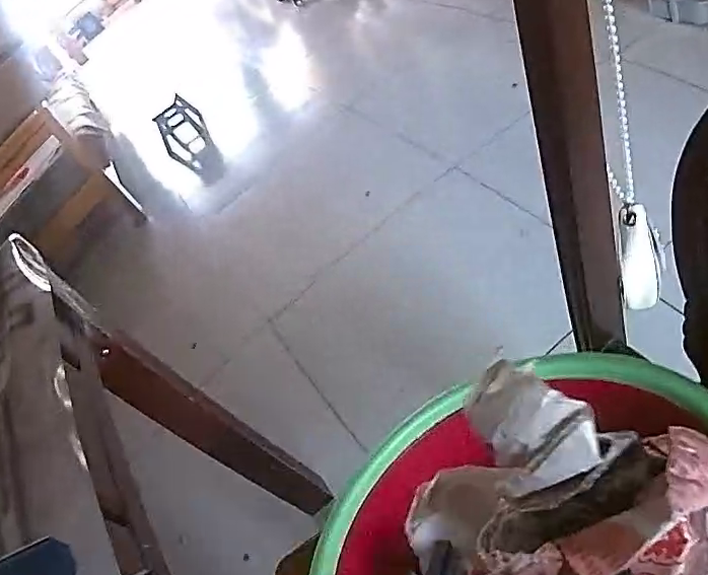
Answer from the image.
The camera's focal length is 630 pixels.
Let me know how far beyond the spot at (188, 470) the spot at (231, 204) sits along the viewing direction. In m, please. Leave out the unit.
0.66
Let me know how far beyond the spot at (245, 492) the spot at (402, 129) sits along the viewing direction. In m, please. Leave out the unit.
0.59
Let me know how far beyond the spot at (149, 474) the spot at (53, 181) sits along the viewing direction. In m, please. Leave out the unit.
0.69
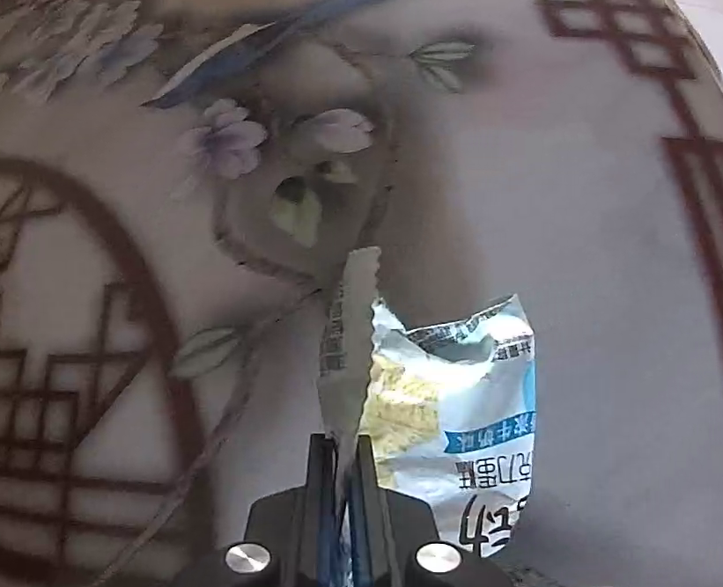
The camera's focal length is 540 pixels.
Let me know how far beyond the spot at (457, 282) the spot at (234, 31) sits along the viewing direction. In m, please. Leave out the unit.
0.08
